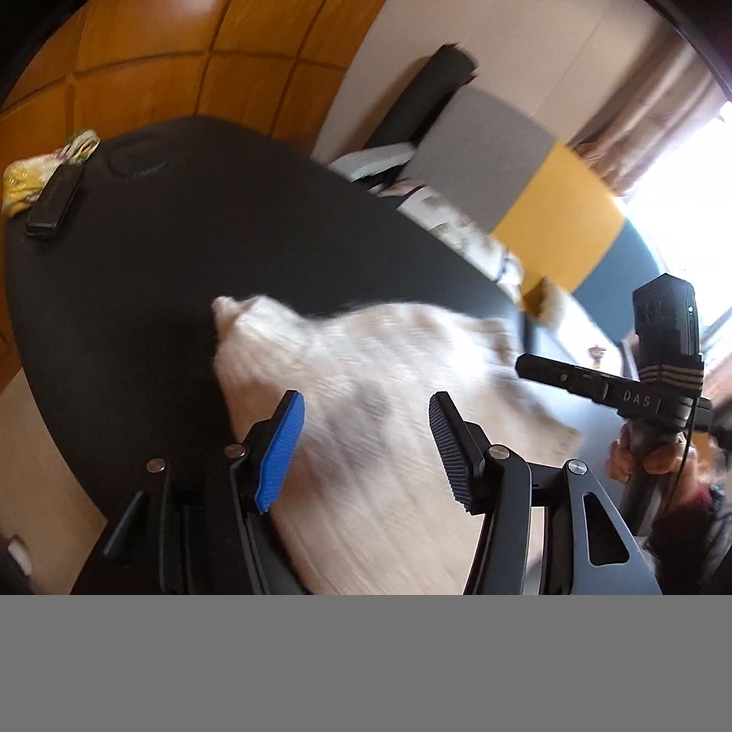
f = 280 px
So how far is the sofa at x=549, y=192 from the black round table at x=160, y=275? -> 101.3 cm
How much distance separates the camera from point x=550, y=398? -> 31.3 cm
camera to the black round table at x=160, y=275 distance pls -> 18.8 cm
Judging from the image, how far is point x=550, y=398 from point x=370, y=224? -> 34.5 cm
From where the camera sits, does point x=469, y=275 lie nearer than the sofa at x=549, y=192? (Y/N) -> Y
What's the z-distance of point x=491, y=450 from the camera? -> 7.1 cm
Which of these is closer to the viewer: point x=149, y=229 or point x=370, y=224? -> Point x=149, y=229
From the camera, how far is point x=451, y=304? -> 33.3 cm
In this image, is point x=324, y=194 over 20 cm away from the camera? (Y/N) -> Y
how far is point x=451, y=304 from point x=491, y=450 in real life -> 27.7 cm
